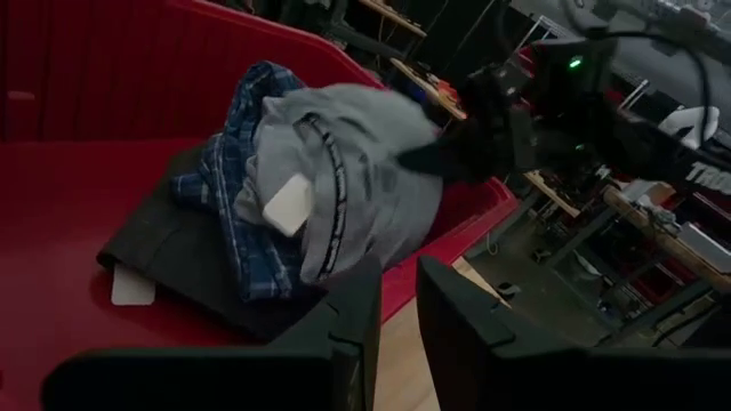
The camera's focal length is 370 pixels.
how far is the dark charcoal garment at [166, 243] away from the gripper tips
A. 62.5 cm
B. 30.8 cm
C. 89.1 cm
D. 43.9 cm
B. 30.8 cm
Need depth of the grey garment at [379, 230] from the camera.
A. 21.4 cm
B. 34.4 cm
B. 34.4 cm
In the approach direction, what's the distance between the fingertips and the blue-and-white plaid garment at [265, 256]?
A. 2.3 cm
B. 10.1 cm
C. 20.8 cm
D. 4.9 cm
C. 20.8 cm
Whether the blue-and-white plaid garment at [265, 256] is to the gripper's right.
A. No
B. Yes
A. No
